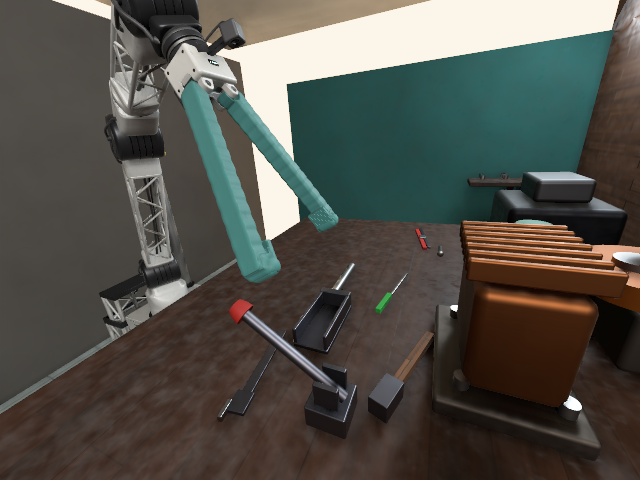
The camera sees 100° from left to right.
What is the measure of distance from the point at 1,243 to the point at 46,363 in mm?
862

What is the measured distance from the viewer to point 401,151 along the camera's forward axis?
8.326 feet

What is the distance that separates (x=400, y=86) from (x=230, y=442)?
8.795 feet

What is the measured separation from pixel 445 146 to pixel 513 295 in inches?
87.02

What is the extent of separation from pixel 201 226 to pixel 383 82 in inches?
92.12

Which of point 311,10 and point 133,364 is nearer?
point 133,364

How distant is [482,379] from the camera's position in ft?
1.99

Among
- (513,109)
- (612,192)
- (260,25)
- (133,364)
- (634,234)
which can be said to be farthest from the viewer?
(260,25)

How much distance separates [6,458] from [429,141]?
2.85m

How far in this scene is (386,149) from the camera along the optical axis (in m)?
2.58

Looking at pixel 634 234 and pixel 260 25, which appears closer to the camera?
pixel 634 234

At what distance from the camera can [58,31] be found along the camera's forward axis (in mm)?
1754

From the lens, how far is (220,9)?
2.30m

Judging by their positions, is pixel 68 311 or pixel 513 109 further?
pixel 513 109

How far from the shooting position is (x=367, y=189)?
2795mm

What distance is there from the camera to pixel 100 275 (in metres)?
2.09

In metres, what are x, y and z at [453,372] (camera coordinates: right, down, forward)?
(0.339, 0.337, 0.678)

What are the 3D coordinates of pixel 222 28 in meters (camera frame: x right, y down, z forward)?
(-0.130, -0.282, 0.356)

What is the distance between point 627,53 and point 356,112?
1.79m

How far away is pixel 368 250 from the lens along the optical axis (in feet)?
5.10

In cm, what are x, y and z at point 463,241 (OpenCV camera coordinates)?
(35.5, 0.4, 66.0)

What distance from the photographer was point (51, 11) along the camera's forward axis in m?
1.72

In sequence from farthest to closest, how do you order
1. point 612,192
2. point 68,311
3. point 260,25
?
point 260,25 > point 68,311 > point 612,192
